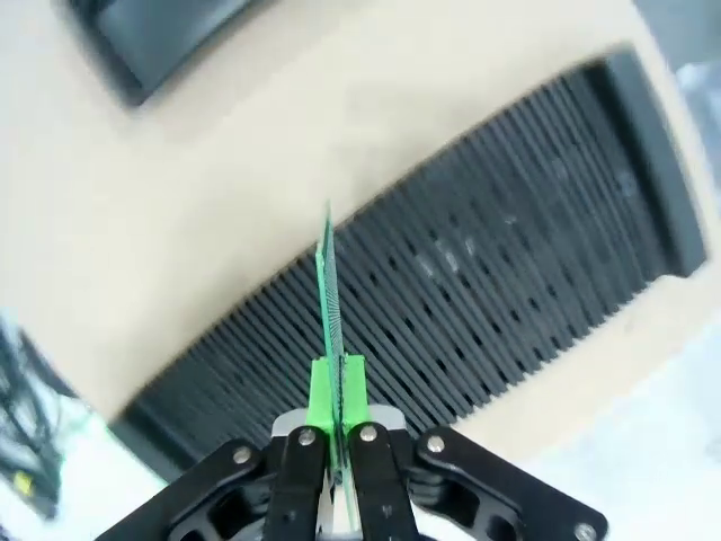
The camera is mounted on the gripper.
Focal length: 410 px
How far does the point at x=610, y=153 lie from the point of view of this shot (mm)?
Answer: 229 millimetres
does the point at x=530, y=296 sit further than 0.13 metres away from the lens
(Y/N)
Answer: Y
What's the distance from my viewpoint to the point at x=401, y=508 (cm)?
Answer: 7.7 centimetres
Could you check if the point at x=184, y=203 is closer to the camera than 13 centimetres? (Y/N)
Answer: N
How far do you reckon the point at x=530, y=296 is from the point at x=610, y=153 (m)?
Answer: 0.115 metres
